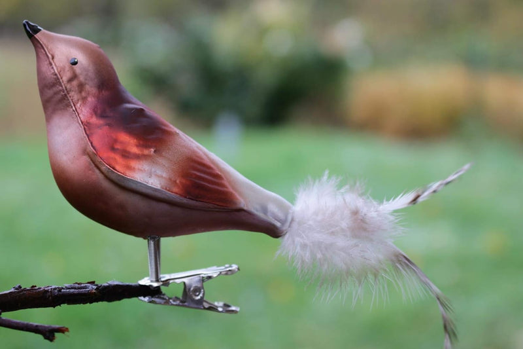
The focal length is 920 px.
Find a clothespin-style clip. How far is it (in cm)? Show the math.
Location: (187, 281)
Edge pixels: (150, 270), (238, 308)
Apparent size = √((238 − 150)² + (308 − 270)²) = 96 px
True size ≈ 3.5 cm
Depth = focal length × true size / apparent size = 920 × 3.5 / 96 = 33.5 cm
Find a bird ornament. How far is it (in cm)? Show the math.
Location: (206, 187)
Edge pixels: (42, 105), (448, 302)
Apparent size = √((448 − 42)² + (302 − 105)²) = 451 px
True size ≈ 15.9 cm
Depth = focal length × true size / apparent size = 920 × 15.9 / 451 = 32.4 cm
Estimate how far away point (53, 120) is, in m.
0.324
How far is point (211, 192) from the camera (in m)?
0.321
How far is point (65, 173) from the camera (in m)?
0.318
